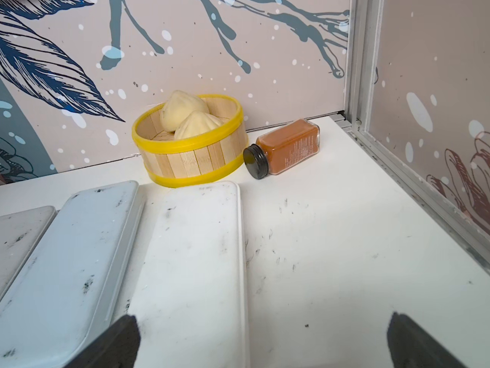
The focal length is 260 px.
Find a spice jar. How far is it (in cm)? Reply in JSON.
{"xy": [285, 145], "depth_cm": 33.7}
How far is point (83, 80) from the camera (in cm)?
41.3
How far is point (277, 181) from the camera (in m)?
0.34
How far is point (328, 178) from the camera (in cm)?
33.2
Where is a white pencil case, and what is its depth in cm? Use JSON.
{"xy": [192, 272], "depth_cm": 21.2}
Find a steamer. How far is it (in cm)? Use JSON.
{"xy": [192, 162], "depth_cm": 33.6}
